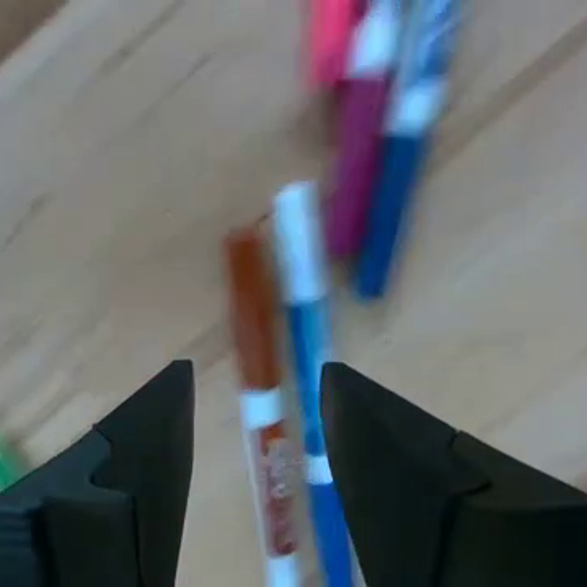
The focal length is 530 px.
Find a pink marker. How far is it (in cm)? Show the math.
Pixel: (379, 33)
Edge pixels: (339, 123), (381, 130)
Size in the image = √((381 − 339)² + (130 − 123)²) = 43 px
Physical size ≈ 1.1 cm
Depth = focal length × physical size ÷ size in the image = 530 × 1.1 ÷ 43 = 13.6 cm
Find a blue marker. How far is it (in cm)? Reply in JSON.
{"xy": [299, 233], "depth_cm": 14.4}
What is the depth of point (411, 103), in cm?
13.4
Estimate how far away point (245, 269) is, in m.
0.147
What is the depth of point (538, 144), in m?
0.149
